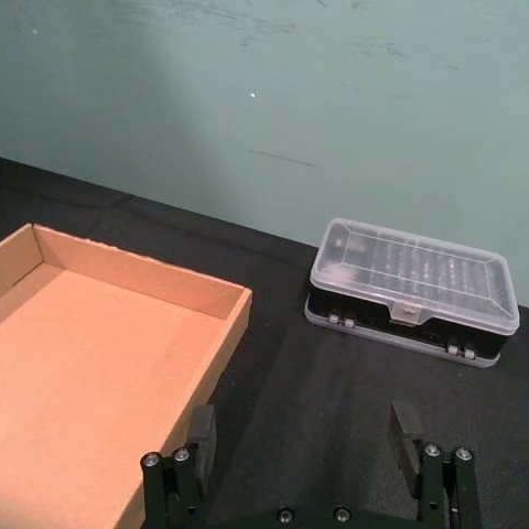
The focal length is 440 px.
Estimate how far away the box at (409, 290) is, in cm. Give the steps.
True size ≈ 15.2 cm
Endpoints: (313, 266), (518, 318)
Size in the image = √((518 - 313)² + (318 - 266)²) = 211 px
Distance from the camera = focal length · true size / size in the image = 440 · 15.2 / 211 = 31.7 cm
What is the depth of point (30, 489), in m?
0.237
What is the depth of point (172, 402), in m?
0.287
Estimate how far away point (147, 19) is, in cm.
62.4
